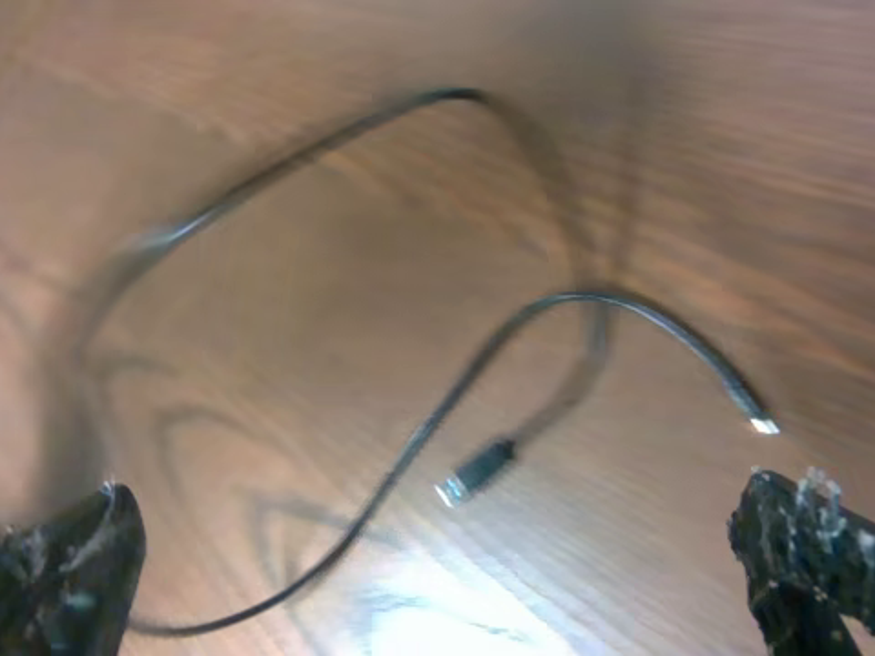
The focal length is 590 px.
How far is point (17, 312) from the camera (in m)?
0.55
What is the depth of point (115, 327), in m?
0.48
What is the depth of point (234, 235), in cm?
45.9
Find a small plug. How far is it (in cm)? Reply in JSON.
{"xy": [473, 476], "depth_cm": 31.8}
